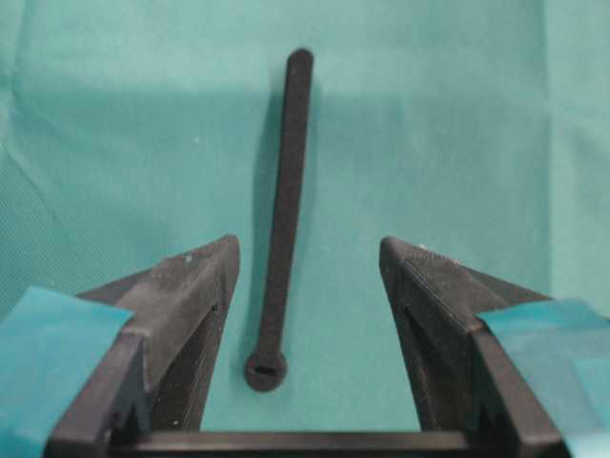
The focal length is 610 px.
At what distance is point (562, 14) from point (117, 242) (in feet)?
0.756

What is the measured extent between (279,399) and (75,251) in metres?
0.108

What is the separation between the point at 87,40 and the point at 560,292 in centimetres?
24.1

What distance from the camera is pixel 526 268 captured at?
0.262m

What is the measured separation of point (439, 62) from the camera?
280 millimetres

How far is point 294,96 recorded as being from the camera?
267mm

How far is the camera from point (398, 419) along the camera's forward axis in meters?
0.252

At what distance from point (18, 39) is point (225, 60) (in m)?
0.097

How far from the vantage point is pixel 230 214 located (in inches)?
10.53

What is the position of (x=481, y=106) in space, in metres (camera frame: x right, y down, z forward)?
(0.085, -0.054, 0.276)

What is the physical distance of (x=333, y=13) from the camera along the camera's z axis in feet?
0.940

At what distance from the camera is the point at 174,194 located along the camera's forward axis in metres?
0.269

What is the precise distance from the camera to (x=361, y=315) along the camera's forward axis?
0.258 m

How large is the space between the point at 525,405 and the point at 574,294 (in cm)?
21.0

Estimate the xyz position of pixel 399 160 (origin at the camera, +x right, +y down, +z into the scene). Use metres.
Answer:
(0.047, -0.029, 0.271)

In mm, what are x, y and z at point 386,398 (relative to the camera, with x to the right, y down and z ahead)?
(38, 72, 253)

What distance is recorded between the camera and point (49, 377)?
0.246 ft

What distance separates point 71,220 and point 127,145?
1.62 inches
